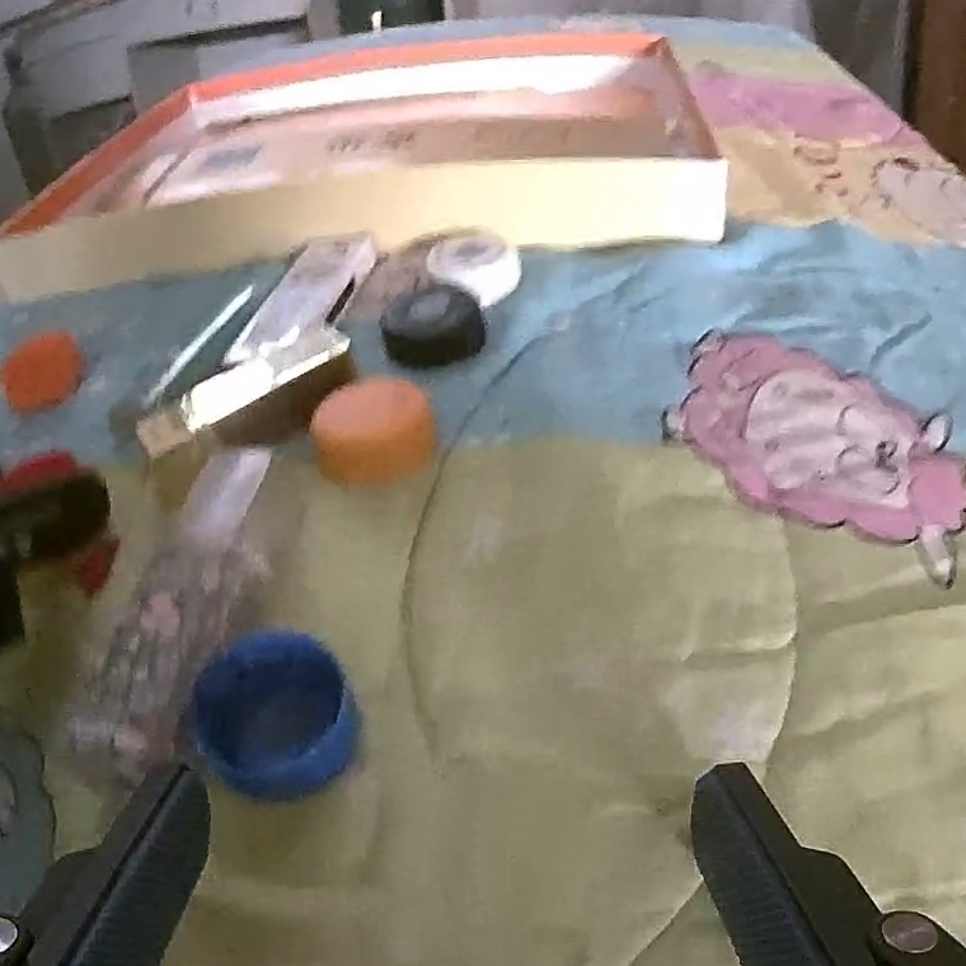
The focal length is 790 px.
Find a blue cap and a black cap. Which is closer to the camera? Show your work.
Blue cap: at (268, 713), depth ≈ 13.9 cm
Black cap: at (431, 323), depth ≈ 21.1 cm
Compare the depths: 13.9 < 21.1
Closer: blue cap
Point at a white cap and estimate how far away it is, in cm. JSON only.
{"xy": [467, 259], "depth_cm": 23.2}
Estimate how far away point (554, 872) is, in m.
0.120
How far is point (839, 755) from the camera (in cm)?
12.5
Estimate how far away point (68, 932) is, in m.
0.071
